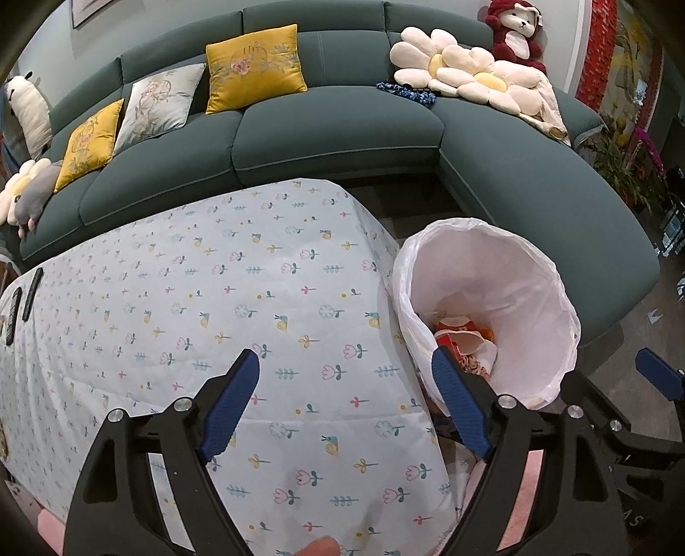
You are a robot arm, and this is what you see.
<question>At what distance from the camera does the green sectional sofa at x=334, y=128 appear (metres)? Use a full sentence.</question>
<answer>The green sectional sofa at x=334, y=128 is at a depth of 0.708 meters.</answer>
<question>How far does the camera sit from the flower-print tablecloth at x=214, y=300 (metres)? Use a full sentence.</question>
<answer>Along the camera's viewing axis, the flower-print tablecloth at x=214, y=300 is 0.291 meters out.</answer>
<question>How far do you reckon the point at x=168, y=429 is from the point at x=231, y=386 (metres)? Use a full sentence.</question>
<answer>The actual distance between the point at x=168, y=429 and the point at x=231, y=386 is close to 0.029 meters.</answer>
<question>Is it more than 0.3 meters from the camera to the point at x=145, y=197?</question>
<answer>yes</answer>
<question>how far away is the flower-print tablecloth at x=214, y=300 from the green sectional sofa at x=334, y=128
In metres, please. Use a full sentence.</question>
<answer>The distance of the green sectional sofa at x=334, y=128 from the flower-print tablecloth at x=214, y=300 is about 0.646 meters.</answer>
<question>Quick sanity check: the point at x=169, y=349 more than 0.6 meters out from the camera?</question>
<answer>no</answer>
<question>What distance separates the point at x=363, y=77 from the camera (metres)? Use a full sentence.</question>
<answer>The point at x=363, y=77 lies at roughly 0.957 meters from the camera.</answer>
